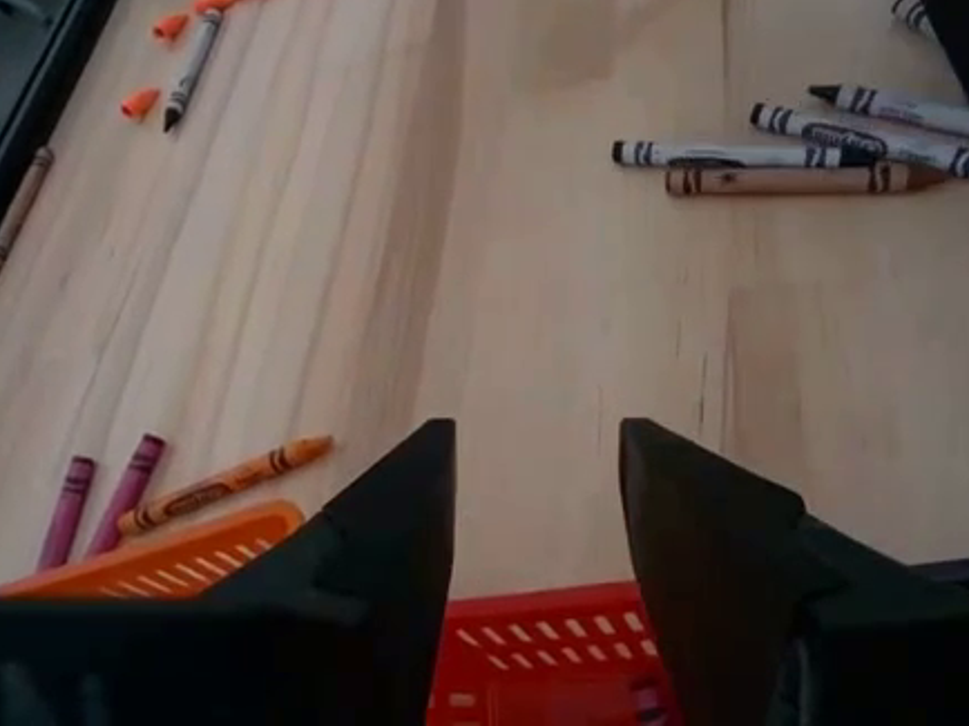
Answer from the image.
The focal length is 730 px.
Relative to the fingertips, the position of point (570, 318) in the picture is higher.
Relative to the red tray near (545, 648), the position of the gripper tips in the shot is higher.
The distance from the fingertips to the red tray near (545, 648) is 10.3 centimetres.
